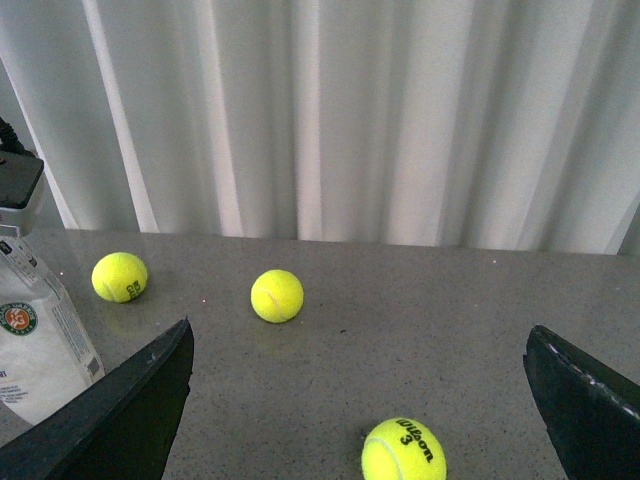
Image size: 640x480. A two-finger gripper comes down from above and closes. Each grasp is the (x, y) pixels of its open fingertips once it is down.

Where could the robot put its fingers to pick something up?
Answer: [[89, 287], [150, 267]]

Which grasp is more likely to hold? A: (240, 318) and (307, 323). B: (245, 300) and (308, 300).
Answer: B

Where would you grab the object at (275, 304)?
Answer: [[244, 298], [309, 299]]

